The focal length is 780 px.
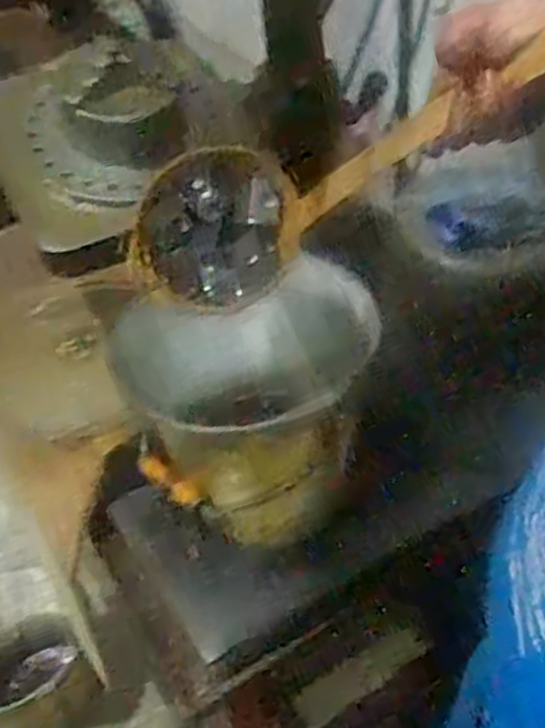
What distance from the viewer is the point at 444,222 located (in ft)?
2.69

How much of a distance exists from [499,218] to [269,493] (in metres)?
0.38

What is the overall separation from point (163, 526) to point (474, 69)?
0.54 m

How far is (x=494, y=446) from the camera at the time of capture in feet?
2.70

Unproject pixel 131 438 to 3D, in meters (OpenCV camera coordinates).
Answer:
(-0.147, 0.079, 0.837)

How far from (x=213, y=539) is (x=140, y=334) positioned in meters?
0.22

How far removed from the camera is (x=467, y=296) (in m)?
0.83

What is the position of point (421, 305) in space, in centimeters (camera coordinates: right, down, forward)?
(15.9, -6.1, 82.6)

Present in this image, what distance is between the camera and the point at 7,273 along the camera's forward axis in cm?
105.3

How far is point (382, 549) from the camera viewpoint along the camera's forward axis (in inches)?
31.88

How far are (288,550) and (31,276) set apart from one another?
1.635ft

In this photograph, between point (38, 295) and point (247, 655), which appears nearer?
point (247, 655)

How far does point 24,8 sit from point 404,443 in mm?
1054

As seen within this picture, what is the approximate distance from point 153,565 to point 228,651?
11.4 cm

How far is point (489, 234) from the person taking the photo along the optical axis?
821 mm

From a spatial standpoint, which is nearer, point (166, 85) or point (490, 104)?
point (490, 104)

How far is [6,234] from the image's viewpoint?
1100 mm

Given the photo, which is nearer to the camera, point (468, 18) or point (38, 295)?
point (468, 18)

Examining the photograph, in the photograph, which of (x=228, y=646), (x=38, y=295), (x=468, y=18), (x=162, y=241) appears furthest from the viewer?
(x=38, y=295)

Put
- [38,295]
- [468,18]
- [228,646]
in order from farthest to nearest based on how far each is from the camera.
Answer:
[38,295] → [228,646] → [468,18]

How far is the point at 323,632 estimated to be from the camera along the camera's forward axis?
795 millimetres

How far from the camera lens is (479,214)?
0.82m

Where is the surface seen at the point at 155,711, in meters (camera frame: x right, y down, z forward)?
(-0.203, 0.605, 1.360)
